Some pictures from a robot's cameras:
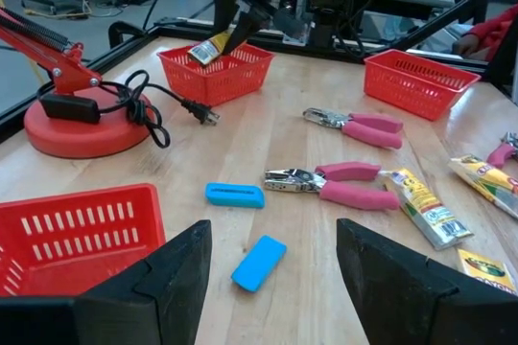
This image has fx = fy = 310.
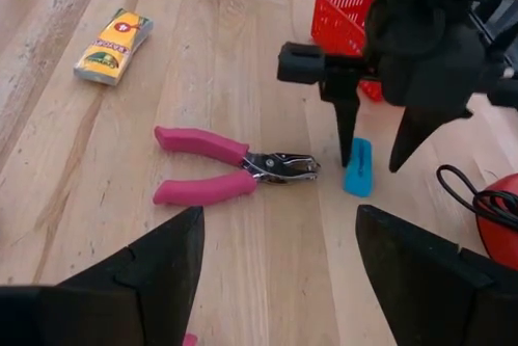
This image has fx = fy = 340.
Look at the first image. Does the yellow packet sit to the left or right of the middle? Right.
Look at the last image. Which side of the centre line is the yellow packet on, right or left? Left.
